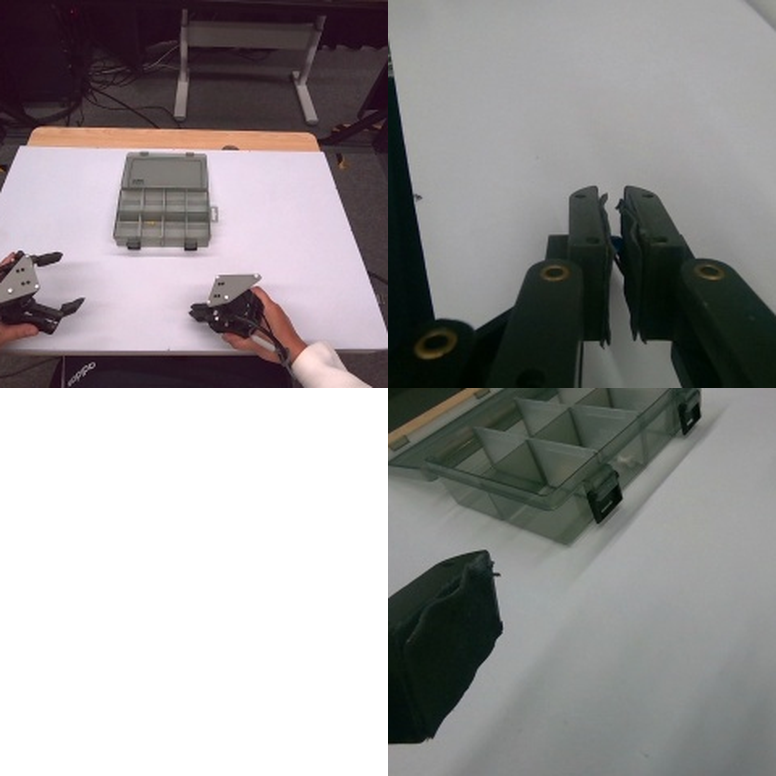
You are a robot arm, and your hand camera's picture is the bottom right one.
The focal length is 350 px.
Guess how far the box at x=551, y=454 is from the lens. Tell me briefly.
Roughly 24.6 cm from the viewpoint.
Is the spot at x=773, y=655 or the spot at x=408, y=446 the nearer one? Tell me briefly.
That would be the spot at x=773, y=655.
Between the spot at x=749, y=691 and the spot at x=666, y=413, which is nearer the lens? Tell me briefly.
Pretty sure it's the spot at x=749, y=691.
